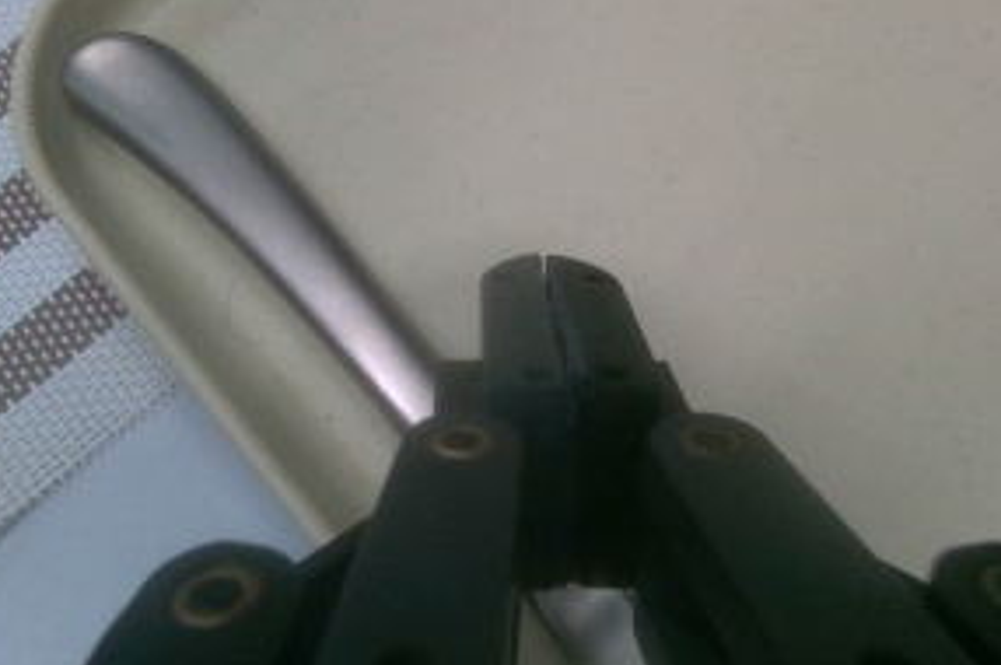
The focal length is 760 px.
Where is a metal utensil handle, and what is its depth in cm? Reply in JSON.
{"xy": [138, 89], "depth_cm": 12.8}
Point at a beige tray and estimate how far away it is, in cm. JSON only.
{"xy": [806, 85], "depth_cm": 12.7}
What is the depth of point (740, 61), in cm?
12.9
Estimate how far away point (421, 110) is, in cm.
12.9
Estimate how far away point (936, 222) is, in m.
0.12
